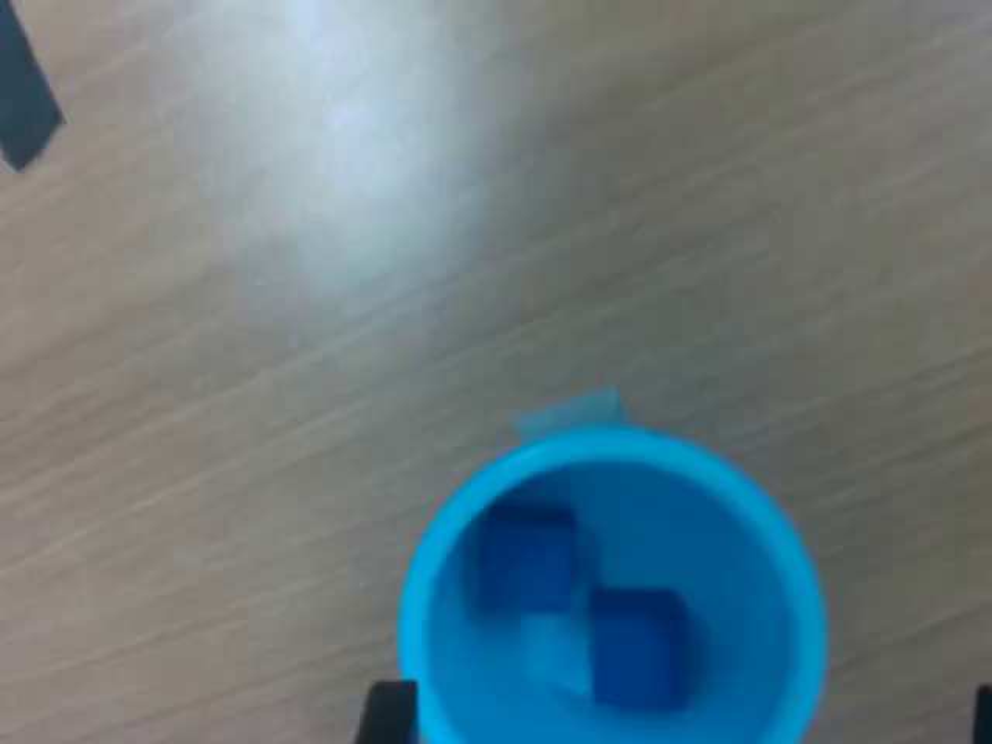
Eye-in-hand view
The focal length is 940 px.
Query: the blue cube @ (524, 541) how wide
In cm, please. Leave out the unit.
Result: 2.8
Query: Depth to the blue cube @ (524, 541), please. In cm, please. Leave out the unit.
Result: 27.3
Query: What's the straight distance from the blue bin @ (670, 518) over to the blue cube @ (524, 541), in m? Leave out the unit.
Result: 0.046
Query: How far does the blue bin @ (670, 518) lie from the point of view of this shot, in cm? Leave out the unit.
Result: 28.5
